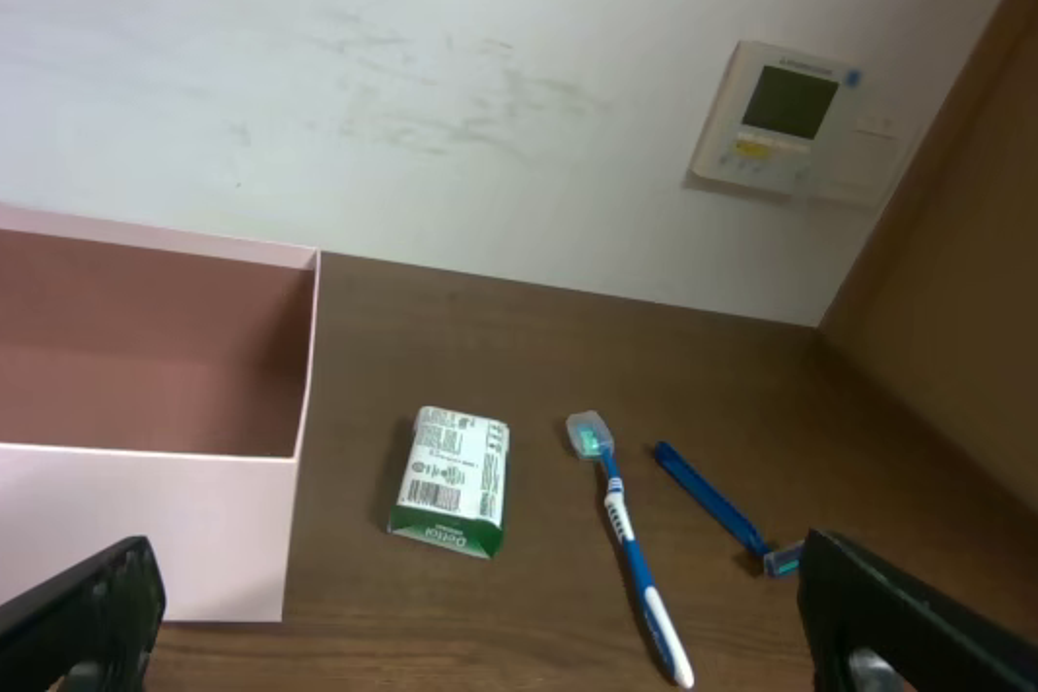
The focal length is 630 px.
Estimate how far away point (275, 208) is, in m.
0.589
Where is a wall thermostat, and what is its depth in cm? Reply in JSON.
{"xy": [786, 105], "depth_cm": 58.5}
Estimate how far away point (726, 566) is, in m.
0.356
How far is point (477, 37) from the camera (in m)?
0.534
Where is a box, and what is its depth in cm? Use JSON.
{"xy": [82, 348], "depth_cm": 39.4}
